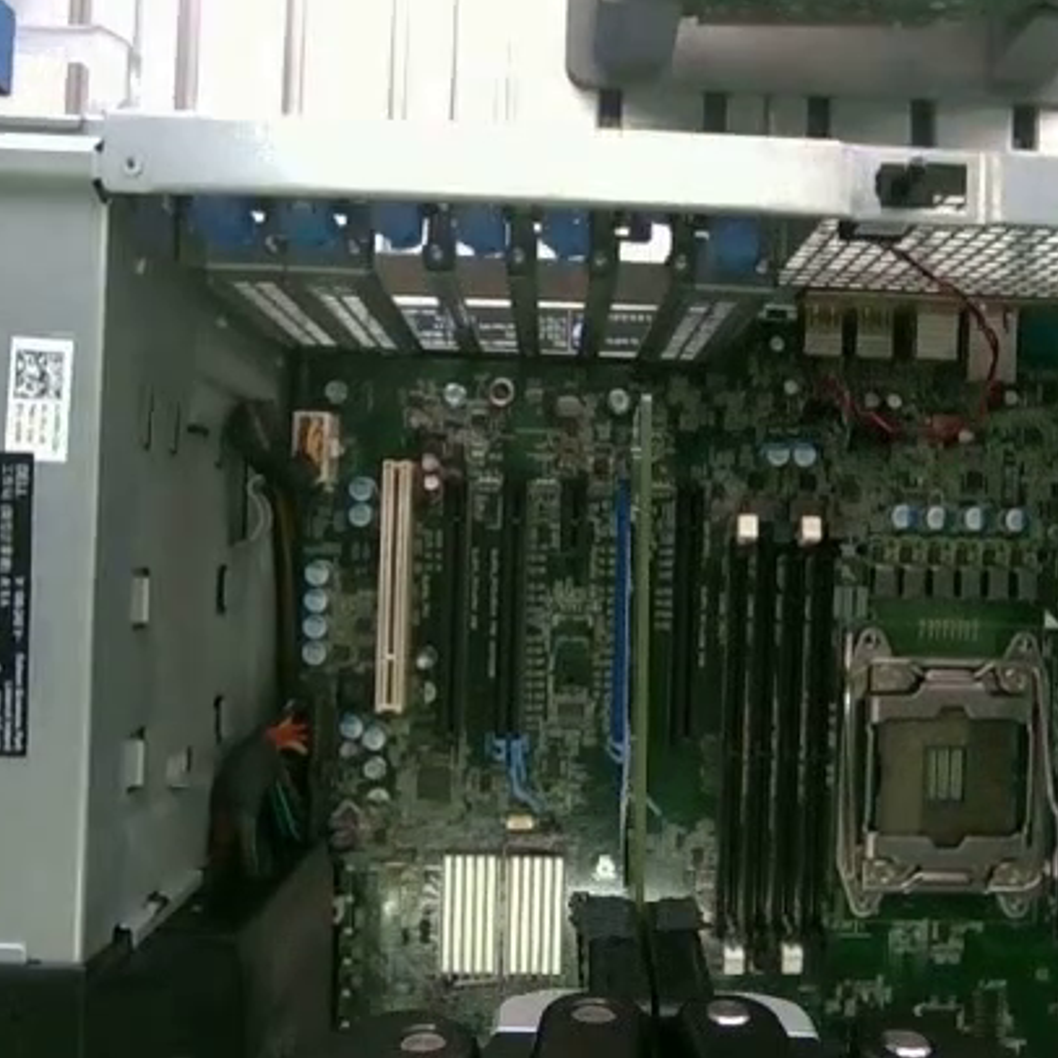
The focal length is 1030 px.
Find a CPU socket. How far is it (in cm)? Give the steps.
Location: (944, 759)
Opposite edges: (948, 657), (948, 892)
Size in the image = 892 − 657 = 235 px
Physical size ≈ 8.4 cm
Depth = focal length × physical size / size in the image = 1030 × 8.4 / 235 = 36.8 cm
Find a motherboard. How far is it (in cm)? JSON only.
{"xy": [772, 634], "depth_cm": 36.6}
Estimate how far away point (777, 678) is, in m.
0.366
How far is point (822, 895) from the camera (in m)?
0.366
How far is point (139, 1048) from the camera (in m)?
0.228
